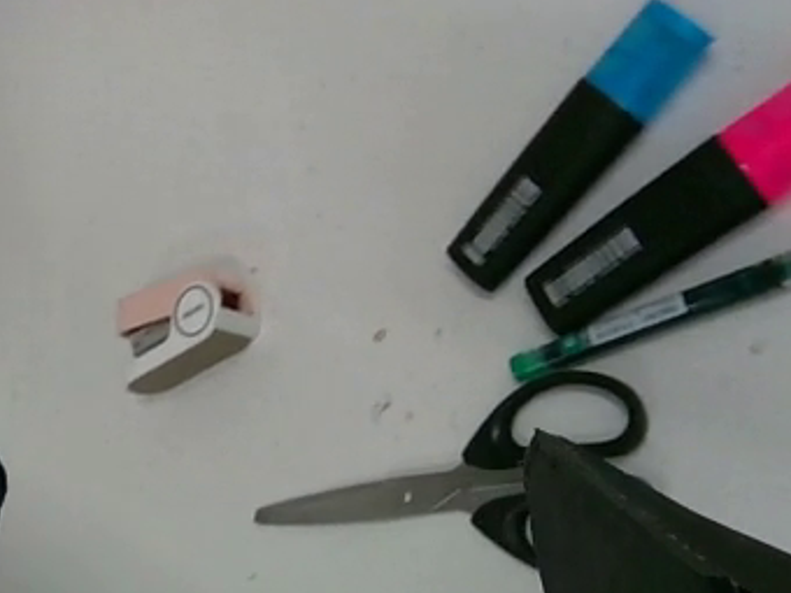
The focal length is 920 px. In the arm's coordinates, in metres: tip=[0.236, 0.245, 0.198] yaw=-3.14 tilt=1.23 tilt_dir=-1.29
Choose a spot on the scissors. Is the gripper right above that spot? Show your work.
Scissors: pixel (457, 477)
Going straight down, the gripper lands at: (620, 514)
Gap right in the image ≈ -0.053 m
Gap up in the image ≈ 0.015 m
Image right, in the arm's axes = (cos(yaw), sin(yaw)) = (cos(-3.14), sin(-3.14)) = (-1.000, -0.002)
Image up, in the arm's axes = (-sin(yaw), cos(yaw)) = (0.002, -1.000)
Move = gap right × image right + gap up × image up = -0.053 × (-1.000, -0.002) + 0.015 × (0.002, -1.000) = (0.053, -0.015) m
Goal = tip + move = (0.236, 0.245) + (0.053, -0.015) = (0.289, 0.230) m
Length of the move = √(0.053² + (-0.015)²) = 0.055 m
Lined up (within 0.02 m)? 0.055 ≥ 0.02, so no
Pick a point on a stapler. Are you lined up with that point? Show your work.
Stapler: pixel (187, 326)
Going straight down, the gripper lands at: (620, 514)
Gap right in the image ≈ -0.154 m
Gap up in the image ≈ 0.080 m
Image right, in the arm's axes = (cos(yaw), sin(yaw)) = (cos(-3.14), sin(-3.14)) = (-1.000, -0.002)
Image up, in the arm's axes = (-sin(yaw), cos(yaw)) = (0.002, -1.000)
Move = gap right × image right + gap up × image up = -0.154 × (-1.000, -0.002) + 0.080 × (0.002, -1.000) = (0.154, -0.080) m
Goal = tip + move = (0.236, 0.245) + (0.154, -0.080) = (0.390, 0.165) m
Length of the move = √(0.154² + (-0.080)²) = 0.174 m
Lined up (within 0.02 m)? 0.174 ≥ 0.02, so no
